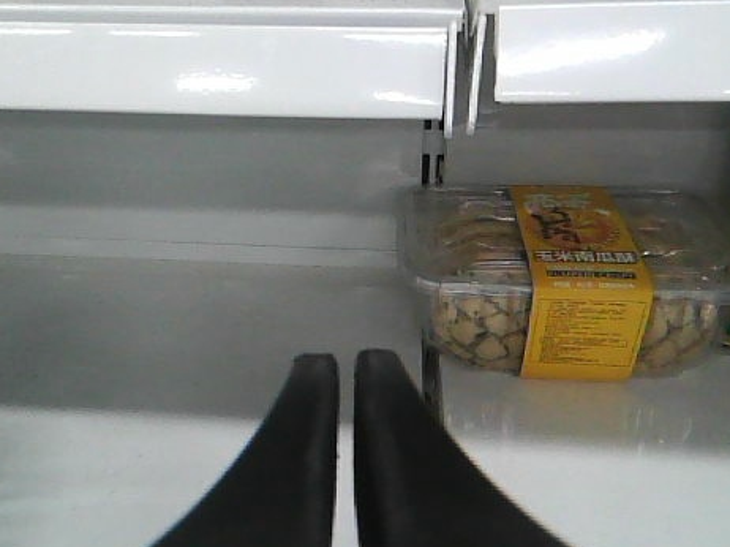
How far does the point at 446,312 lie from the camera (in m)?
0.53

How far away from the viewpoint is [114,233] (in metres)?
0.68

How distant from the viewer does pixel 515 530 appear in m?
0.07

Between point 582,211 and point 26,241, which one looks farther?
point 26,241

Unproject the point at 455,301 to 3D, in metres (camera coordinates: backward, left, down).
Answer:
(-0.525, -0.060, 0.018)

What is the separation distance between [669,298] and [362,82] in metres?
0.32

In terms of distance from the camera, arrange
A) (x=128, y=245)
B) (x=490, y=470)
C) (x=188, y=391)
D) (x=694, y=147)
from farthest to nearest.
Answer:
(x=128, y=245)
(x=694, y=147)
(x=188, y=391)
(x=490, y=470)

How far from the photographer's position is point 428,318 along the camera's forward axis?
0.55m

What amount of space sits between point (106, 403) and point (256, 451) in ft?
1.57

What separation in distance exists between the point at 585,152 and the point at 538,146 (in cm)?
3.6

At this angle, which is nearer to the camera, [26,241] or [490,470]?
[490,470]

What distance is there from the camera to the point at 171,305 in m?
0.63

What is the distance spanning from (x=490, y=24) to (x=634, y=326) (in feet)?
1.04

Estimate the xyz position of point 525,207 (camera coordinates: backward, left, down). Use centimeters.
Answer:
(-57.6, -11.7, -4.8)

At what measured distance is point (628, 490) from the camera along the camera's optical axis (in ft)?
1.54

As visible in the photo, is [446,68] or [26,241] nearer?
[446,68]

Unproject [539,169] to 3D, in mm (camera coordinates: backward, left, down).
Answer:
(-621, -138, -82)

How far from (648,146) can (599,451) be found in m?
0.24

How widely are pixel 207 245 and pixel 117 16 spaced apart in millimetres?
440

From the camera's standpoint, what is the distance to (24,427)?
1.689ft

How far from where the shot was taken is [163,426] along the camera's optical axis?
0.52m

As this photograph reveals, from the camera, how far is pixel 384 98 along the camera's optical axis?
0.802 feet

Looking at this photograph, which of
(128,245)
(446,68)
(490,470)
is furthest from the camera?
(128,245)
